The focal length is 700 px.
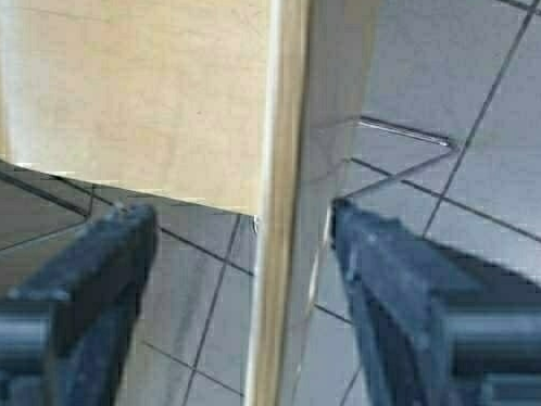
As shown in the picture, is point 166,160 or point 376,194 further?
point 376,194

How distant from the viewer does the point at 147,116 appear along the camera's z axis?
636mm

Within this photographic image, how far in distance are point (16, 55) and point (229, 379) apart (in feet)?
2.817

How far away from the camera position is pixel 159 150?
25.52 inches

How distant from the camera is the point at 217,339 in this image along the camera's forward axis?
1305mm

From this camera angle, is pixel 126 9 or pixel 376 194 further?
pixel 376 194

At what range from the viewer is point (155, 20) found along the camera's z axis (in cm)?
59.2

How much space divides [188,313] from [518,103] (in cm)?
69.4

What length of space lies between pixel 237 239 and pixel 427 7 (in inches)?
19.46

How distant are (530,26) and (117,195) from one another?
2.387ft

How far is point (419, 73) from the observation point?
3.141ft

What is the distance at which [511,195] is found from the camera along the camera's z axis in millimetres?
992

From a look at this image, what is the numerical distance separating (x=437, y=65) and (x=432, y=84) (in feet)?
0.088

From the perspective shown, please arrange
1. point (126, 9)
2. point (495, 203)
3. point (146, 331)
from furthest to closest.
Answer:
point (146, 331), point (495, 203), point (126, 9)

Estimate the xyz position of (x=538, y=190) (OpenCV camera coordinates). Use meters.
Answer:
(0.374, -0.017, 0.975)

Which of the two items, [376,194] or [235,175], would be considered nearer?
[235,175]

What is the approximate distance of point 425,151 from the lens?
1003mm

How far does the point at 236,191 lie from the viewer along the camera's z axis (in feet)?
2.110

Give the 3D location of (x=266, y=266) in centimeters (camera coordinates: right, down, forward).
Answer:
(-0.1, 1.4, 15.9)

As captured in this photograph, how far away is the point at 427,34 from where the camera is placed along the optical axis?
0.931m

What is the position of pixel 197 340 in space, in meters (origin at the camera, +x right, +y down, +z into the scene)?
(-0.138, 0.259, 1.325)

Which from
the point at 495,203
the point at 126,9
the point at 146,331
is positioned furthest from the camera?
the point at 146,331

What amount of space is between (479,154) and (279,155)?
35.13 inches
